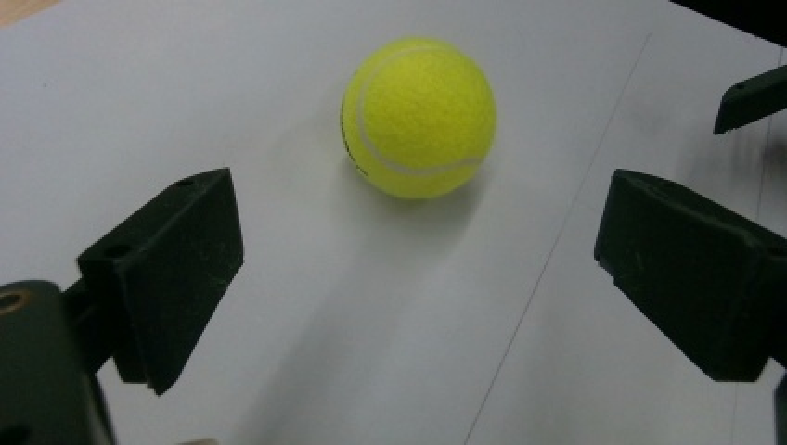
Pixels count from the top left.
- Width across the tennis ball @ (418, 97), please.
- 2.4 inches
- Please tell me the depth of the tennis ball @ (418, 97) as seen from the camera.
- 5.7 inches
